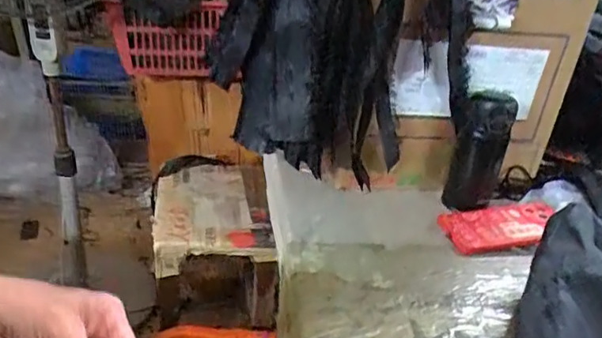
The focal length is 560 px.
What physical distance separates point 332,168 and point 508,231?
0.236 meters

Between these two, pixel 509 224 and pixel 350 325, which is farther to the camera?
pixel 509 224

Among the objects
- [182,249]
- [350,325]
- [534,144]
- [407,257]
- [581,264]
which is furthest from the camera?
[182,249]

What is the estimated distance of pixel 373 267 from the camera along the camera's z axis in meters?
0.637

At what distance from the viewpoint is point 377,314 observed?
1.871ft

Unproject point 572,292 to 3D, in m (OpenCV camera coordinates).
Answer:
(0.234, 0.107, 0.487)

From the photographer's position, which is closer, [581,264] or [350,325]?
[581,264]

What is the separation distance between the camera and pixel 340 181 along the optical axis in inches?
30.16

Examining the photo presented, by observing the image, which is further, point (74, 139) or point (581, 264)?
point (74, 139)

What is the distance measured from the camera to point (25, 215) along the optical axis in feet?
5.705

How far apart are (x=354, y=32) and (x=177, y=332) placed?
660 mm

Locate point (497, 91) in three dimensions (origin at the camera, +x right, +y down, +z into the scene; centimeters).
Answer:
(25.2, -10.0, 72.6)

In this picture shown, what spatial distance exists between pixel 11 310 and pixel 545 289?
430 millimetres

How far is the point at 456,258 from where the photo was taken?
2.187 feet

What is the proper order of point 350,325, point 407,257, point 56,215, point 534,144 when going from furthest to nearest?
point 56,215 → point 534,144 → point 407,257 → point 350,325

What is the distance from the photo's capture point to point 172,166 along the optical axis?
1.267 meters

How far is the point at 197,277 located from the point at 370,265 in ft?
2.648

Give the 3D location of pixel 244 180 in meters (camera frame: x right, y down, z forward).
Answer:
(-0.123, 0.025, 1.236)

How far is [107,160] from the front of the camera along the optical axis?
70.44 inches

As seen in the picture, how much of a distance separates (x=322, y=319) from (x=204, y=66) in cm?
68.0

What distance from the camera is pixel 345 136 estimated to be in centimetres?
72.9

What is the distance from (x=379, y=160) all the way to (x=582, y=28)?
1.001ft

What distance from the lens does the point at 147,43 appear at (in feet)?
3.564
